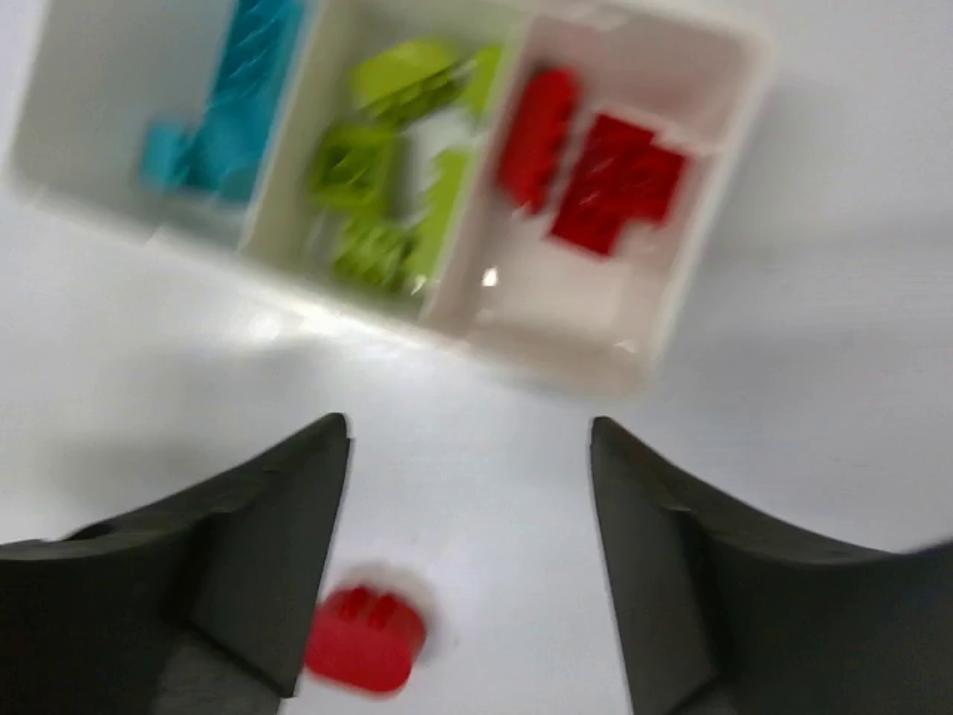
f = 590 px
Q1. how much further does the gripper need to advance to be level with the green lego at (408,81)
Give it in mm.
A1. Around 181 millimetres to go.

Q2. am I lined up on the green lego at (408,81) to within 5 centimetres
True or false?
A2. True.

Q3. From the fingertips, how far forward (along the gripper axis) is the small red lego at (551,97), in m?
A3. 0.168 metres from the fingertips.

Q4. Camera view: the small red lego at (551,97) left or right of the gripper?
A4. Right.

